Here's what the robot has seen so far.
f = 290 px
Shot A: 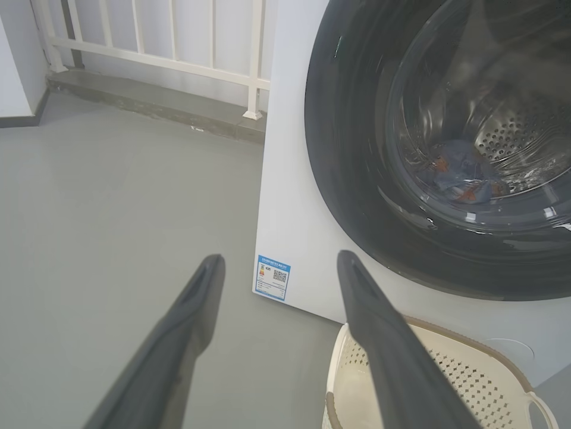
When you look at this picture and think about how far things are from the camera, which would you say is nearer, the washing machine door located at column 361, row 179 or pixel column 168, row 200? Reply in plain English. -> From the camera's viewpoint, the closer of the washing machine door located at column 361, row 179 and pixel column 168, row 200 is the washing machine door located at column 361, row 179.
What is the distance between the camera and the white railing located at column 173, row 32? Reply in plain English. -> The depth of the white railing located at column 173, row 32 is 1.196 m.
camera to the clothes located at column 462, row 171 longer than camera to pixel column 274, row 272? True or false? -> false
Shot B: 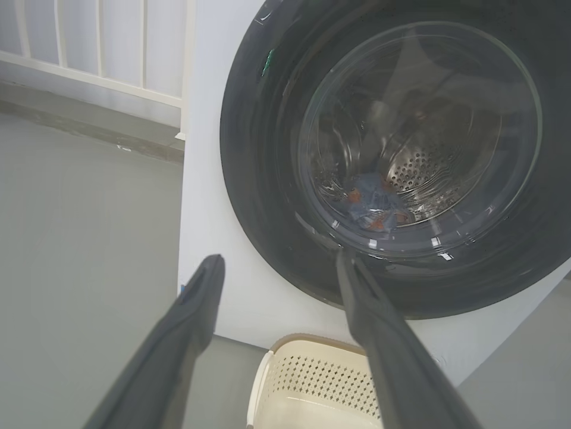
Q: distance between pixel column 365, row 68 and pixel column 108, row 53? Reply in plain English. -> distance from pixel column 365, row 68 to pixel column 108, row 53 is roughly 1.223 m
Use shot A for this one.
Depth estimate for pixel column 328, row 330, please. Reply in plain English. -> Along the camera's viewing axis, pixel column 328, row 330 is 0.595 m out.
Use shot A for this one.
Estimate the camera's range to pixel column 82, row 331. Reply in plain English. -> Pixel column 82, row 331 has a depth from the camera of 0.528 m.
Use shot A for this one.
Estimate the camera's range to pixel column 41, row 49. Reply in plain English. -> From the lens, pixel column 41, row 49 is about 1.282 m away.
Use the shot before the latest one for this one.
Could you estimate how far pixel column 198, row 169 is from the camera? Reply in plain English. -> The depth of pixel column 198, row 169 is 1.083 m.
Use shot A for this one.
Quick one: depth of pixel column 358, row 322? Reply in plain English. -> The distance between the lens and pixel column 358, row 322 is 0.081 m.
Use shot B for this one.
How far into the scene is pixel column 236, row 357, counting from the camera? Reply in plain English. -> The scene depth at pixel column 236, row 357 is 0.574 m.
